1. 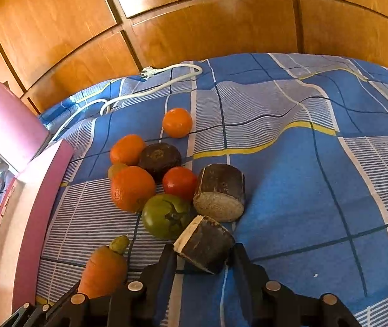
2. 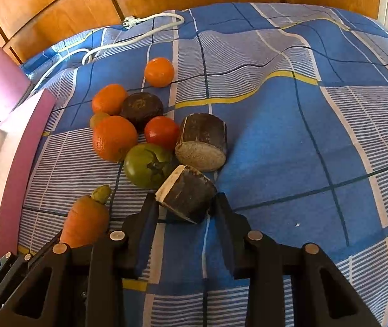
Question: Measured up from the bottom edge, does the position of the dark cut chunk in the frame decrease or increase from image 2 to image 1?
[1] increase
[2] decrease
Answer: [2] decrease

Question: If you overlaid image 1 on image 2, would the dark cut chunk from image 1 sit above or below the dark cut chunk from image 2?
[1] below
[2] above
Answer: [1] below

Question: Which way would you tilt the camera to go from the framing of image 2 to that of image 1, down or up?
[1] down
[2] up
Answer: [2] up

